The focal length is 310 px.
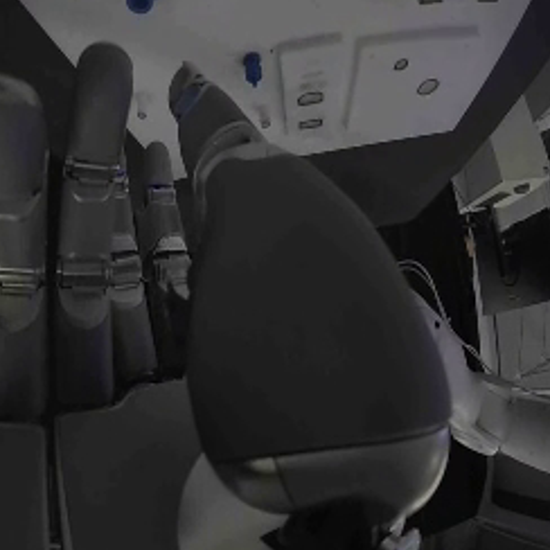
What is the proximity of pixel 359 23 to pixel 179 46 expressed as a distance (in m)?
0.139

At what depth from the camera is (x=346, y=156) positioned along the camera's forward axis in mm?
389

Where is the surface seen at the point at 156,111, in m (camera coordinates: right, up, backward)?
(-0.109, 0.122, -0.248)

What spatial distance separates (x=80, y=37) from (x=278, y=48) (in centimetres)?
15.1

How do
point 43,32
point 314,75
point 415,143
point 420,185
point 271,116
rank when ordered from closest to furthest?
point 43,32, point 314,75, point 271,116, point 415,143, point 420,185

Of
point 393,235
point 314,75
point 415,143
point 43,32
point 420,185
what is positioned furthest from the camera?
point 393,235

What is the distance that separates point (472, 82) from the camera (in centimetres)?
25.9

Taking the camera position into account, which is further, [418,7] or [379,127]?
[379,127]

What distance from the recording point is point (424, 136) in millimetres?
363

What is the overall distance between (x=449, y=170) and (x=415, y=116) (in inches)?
8.91

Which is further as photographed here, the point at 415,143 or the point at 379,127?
the point at 415,143

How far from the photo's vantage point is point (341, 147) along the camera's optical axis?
361 millimetres

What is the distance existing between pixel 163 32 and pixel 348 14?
0.447ft

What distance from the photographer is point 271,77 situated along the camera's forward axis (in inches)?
9.24

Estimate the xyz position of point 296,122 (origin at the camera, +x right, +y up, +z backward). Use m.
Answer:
(0.025, 0.121, -0.288)

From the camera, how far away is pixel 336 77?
236 millimetres

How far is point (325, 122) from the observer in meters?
0.298

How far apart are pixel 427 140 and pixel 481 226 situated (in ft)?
5.840

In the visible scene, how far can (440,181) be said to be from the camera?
20.54 inches

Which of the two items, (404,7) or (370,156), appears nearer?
(404,7)

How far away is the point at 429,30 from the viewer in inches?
7.91

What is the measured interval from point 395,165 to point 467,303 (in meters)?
1.294

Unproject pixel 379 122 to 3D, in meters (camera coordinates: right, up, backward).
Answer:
(0.122, 0.129, -0.313)
